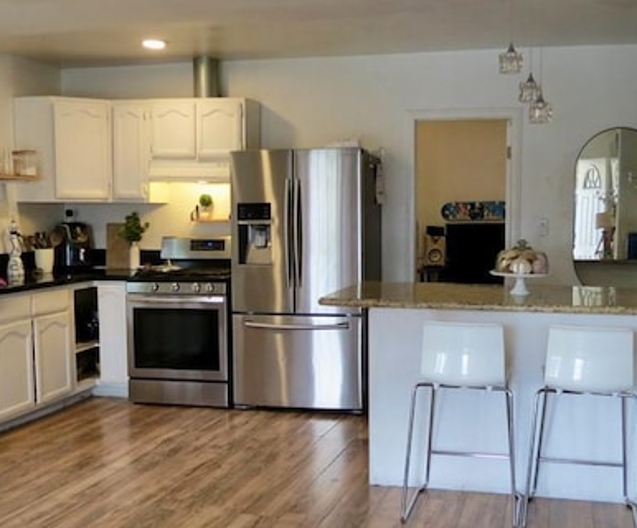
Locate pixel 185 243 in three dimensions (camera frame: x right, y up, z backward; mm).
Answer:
(-989, 153, -5990)

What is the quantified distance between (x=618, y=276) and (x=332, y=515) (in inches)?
119

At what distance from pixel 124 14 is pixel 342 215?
1766 mm

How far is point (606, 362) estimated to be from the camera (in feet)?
10.7

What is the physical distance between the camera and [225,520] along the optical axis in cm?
339

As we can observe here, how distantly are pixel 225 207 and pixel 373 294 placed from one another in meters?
2.33

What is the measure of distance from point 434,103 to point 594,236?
144 cm

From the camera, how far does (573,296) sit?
376 cm

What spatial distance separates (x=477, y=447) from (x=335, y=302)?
0.96 metres

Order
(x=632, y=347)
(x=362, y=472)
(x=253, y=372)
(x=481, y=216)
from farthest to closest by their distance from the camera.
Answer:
(x=481, y=216) > (x=253, y=372) > (x=362, y=472) > (x=632, y=347)

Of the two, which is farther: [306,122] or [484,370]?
[306,122]

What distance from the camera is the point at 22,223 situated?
226 inches

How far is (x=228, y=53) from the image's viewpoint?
5591 mm

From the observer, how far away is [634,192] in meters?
5.43

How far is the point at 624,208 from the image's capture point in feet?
17.9

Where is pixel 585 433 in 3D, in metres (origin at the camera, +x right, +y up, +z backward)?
(1.21, -0.77, -3.63)

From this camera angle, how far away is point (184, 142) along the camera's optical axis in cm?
566

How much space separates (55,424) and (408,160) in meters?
2.95

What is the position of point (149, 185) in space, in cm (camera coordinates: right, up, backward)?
(-123, 57, -586)

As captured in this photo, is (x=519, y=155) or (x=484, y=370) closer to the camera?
(x=484, y=370)

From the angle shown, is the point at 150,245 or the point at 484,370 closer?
the point at 484,370

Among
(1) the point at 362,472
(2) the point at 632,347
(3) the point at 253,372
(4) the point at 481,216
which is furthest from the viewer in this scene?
(4) the point at 481,216

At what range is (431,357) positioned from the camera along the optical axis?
11.3 feet
